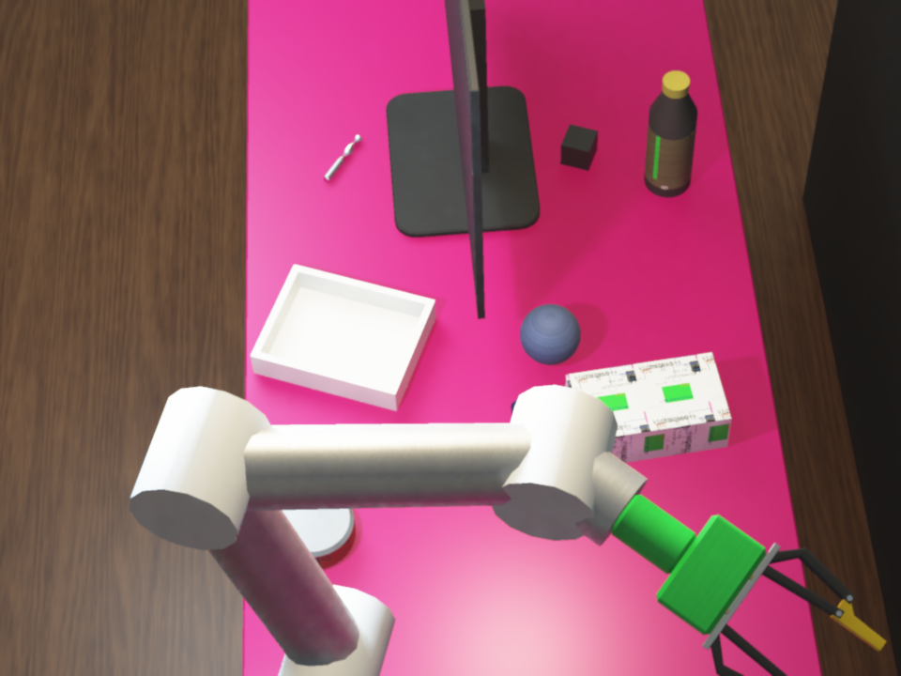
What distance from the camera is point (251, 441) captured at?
5.164ft

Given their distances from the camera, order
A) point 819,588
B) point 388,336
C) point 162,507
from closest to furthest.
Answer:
point 162,507 → point 388,336 → point 819,588

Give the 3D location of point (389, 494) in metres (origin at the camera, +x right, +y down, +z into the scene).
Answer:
(-0.048, 0.125, 1.602)

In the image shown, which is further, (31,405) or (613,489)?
(31,405)

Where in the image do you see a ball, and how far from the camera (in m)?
[550,334], 2.163 m

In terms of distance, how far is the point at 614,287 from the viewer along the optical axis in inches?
89.48

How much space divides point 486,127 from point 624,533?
78.0cm

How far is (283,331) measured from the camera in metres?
2.247

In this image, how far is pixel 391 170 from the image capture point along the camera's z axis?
2.371 metres

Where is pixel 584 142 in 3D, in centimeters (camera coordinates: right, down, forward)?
(15.7, -22.9, 235.4)

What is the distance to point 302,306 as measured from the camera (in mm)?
2267

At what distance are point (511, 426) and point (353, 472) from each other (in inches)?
5.66

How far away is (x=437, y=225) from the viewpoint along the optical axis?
232.0 centimetres

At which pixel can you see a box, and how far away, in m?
(662, 406), 2.110 m

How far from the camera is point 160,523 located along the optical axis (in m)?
1.575

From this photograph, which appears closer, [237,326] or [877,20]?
[877,20]

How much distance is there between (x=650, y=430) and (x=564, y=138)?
430 millimetres

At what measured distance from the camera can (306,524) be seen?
206.5cm

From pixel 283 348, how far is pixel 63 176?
3.876 feet
